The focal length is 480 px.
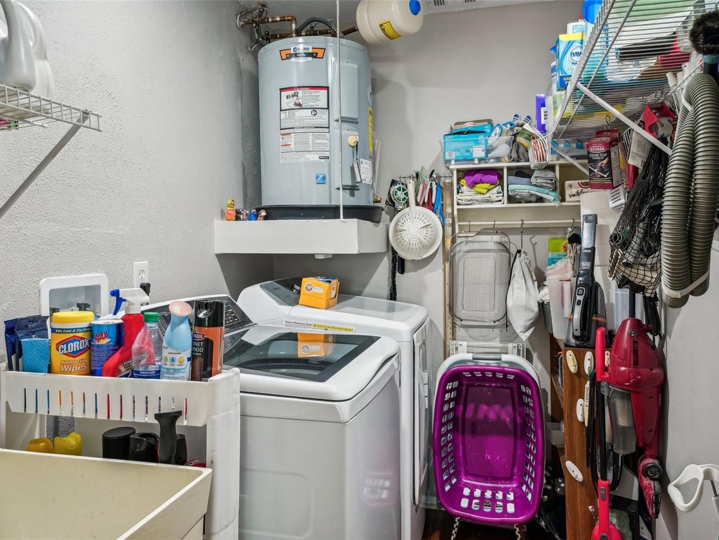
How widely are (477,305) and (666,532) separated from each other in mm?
1410

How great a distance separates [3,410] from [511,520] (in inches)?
74.4

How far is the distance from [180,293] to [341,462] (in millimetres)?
1125

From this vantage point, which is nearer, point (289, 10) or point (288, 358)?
point (288, 358)

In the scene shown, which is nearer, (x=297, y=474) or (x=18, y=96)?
(x=18, y=96)

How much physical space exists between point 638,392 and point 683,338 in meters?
0.20

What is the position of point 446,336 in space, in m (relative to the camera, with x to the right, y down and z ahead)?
(0.49, 0.37, 2.72)

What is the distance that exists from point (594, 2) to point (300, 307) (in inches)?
59.1

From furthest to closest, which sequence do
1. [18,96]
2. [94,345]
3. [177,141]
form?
[177,141] → [94,345] → [18,96]

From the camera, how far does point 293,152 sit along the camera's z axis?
2.29 metres

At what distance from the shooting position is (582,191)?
2366mm

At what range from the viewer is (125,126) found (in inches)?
64.7

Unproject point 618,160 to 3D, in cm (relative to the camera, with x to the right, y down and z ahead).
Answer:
(84, -35, 155)

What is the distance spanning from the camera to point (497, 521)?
205cm

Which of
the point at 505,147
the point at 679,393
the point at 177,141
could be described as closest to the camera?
the point at 679,393

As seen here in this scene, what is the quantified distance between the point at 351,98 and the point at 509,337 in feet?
5.01

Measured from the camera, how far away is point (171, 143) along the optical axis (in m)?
1.91

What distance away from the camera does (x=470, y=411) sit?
2.45 metres

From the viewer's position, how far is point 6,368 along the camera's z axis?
1021 millimetres

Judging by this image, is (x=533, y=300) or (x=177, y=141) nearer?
(x=177, y=141)

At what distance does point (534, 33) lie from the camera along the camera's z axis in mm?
2607

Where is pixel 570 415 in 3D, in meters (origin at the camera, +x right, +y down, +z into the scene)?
(0.76, 0.53, 1.73)

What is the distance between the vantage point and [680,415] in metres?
1.28
